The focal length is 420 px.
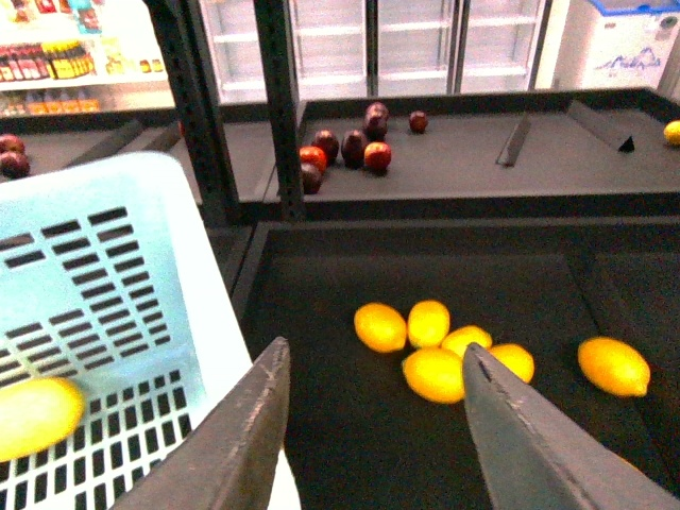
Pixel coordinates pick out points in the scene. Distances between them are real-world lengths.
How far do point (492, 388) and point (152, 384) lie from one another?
378mm

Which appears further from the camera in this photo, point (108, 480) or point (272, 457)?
point (108, 480)

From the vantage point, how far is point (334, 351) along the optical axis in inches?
25.49

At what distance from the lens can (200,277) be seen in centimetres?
21.7

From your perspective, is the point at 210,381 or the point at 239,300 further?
the point at 239,300

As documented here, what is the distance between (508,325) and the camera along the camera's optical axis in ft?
2.196

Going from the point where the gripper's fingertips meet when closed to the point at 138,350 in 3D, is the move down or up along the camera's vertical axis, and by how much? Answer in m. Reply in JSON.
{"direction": "down", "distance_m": 0.057}

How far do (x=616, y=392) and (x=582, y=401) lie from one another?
0.042 meters

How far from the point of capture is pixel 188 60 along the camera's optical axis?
690 millimetres

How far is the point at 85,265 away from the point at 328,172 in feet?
2.876

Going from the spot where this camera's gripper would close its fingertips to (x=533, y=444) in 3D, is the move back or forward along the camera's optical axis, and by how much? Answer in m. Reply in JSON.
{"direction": "back", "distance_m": 0.032}

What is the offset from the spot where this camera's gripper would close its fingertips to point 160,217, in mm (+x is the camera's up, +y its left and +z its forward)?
(54, 139, 208)

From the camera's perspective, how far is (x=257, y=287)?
2.429ft

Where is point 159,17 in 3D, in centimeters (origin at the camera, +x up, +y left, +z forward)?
(37.6, 27.8, 64.7)

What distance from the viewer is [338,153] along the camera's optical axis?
1.237m

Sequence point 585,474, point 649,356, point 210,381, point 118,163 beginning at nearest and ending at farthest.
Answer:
point 585,474 → point 210,381 → point 118,163 → point 649,356

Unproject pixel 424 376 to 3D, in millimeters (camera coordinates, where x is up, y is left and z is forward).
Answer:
(-155, -112, 562)

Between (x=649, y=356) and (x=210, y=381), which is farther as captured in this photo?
(x=649, y=356)

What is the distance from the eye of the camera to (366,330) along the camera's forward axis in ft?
2.115

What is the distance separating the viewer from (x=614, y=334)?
2.014 feet

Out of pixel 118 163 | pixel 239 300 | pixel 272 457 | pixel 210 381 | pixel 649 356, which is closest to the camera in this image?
pixel 272 457

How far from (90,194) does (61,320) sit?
0.109 meters

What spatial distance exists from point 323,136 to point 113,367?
3.101 feet

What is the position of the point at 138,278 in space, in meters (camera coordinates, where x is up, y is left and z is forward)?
(-0.015, 0.159, 0.332)

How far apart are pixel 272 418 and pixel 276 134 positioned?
742 millimetres

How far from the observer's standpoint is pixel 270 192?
3.339 ft

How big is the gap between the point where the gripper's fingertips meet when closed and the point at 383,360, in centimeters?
54.8
